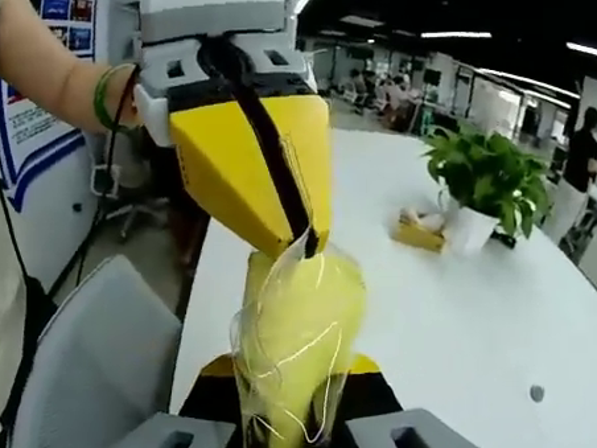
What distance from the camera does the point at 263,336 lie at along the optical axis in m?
0.07

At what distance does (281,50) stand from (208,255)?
0.52 metres

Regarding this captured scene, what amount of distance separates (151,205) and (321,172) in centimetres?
216.5

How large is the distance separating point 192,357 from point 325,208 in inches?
15.75

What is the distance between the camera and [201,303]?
0.46m

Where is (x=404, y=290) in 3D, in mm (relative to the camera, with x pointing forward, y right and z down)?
(525, 216, 133)

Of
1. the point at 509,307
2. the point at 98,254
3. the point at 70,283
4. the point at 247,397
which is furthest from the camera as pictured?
the point at 98,254

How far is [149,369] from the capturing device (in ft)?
1.05

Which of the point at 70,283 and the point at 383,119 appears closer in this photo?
the point at 70,283

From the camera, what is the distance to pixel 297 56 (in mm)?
108

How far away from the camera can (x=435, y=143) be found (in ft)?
2.06

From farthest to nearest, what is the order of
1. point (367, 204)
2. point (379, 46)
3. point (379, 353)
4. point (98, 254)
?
point (379, 46)
point (98, 254)
point (367, 204)
point (379, 353)

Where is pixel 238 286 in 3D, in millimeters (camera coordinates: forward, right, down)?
(506, -112, 116)

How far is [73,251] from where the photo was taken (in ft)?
4.85

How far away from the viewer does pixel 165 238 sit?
71.74 inches

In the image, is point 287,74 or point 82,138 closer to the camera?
point 287,74

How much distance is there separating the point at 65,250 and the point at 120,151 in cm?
78.5

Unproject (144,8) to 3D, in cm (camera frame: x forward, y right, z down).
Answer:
(8.9, -7.4, -10.5)

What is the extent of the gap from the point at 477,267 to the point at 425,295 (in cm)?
21.2

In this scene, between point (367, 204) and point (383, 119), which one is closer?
point (367, 204)

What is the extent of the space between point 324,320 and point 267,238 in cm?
3.0

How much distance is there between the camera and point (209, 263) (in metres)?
0.55

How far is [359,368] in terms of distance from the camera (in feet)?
0.26
